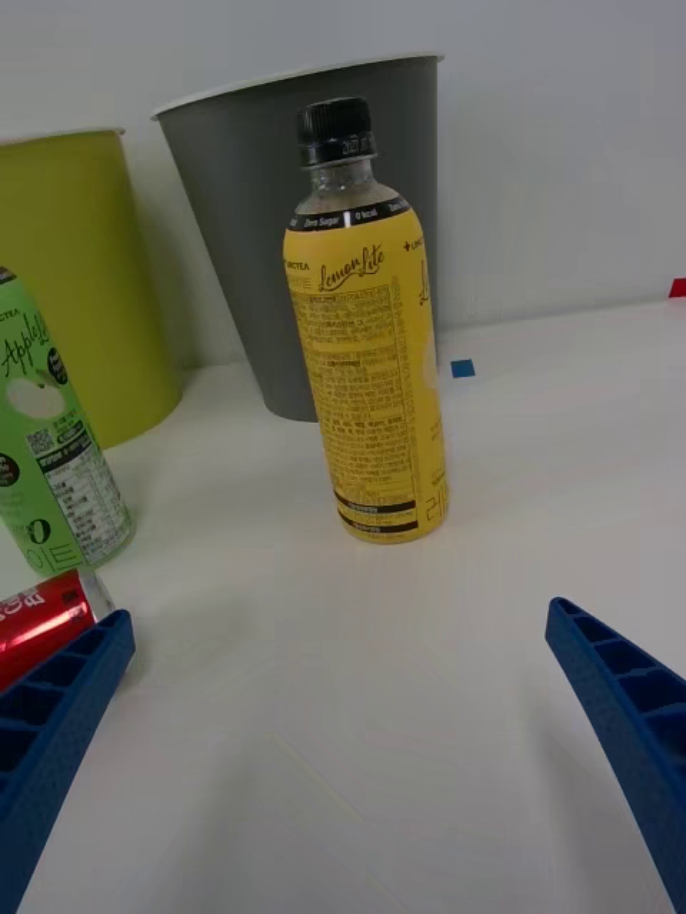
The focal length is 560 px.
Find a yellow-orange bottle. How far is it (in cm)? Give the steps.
Location: (366, 344)
Edges: (332, 98), (396, 543)
Apparent size = sqrt((396 - 332)**2 + (543 - 98)**2) = 450 px
Physical size ~ 20.5 cm
Depth = focal length * physical size / apparent size = 560 * 20.5 / 450 = 25.5 cm
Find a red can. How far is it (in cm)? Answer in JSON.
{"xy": [43, 621], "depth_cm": 22.5}
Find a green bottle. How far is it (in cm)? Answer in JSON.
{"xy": [59, 444], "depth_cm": 29.1}
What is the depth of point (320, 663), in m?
0.242
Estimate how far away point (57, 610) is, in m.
0.228
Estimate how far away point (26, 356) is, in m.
0.269
